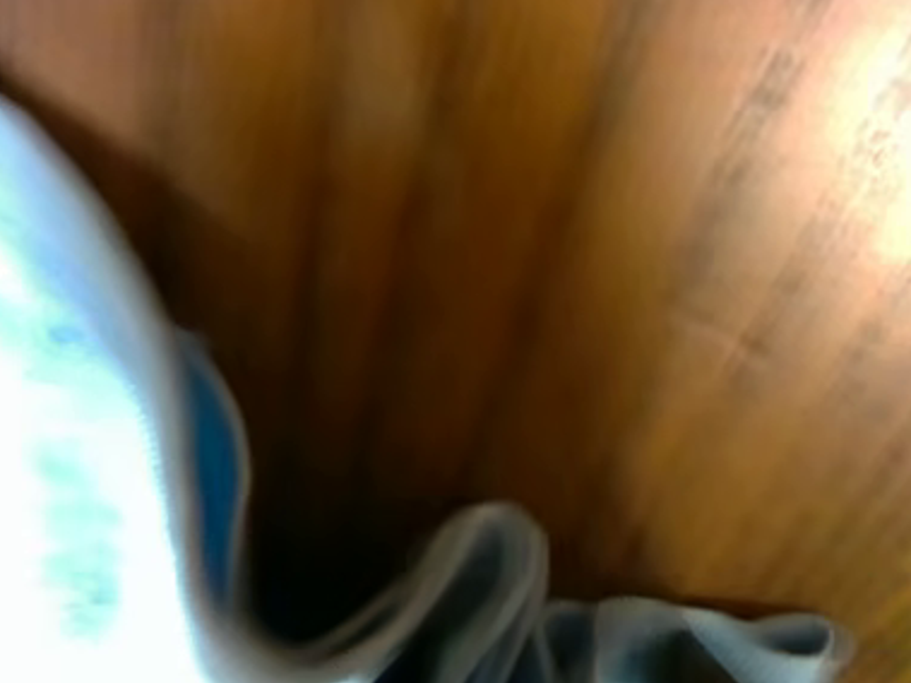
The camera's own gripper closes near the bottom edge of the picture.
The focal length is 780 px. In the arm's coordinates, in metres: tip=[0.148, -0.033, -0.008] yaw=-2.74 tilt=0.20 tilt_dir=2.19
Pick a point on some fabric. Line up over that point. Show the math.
Fabric: at (44, 676)
Going straight down, the gripper lands at: (551, 673)
Offset right in the picture ≈ -0.064 m
Offset up in the picture ≈ -0.002 m
Picture right, in the arm's axes = (cos(yaw), sin(yaw)) = (cos(-2.74), sin(-2.74)) = (-0.920, -0.391)
Picture up, in the arm's axes = (-sin(yaw), cos(yaw)) = (0.391, -0.920)
Move = offset right × picture right + offset up × picture up = -0.064 × (-0.920, -0.391) + (-0.002) × (0.391, -0.920) = (0.058, 0.027) m
New position = tip + move = (0.148, -0.033) + (0.058, 0.027) = (0.206, -0.006) m
Distance to move = √(0.058² + 0.027²) = 0.064 m
Already lined up (within 0.02 m)? 0.064 ≥ 0.02, so no
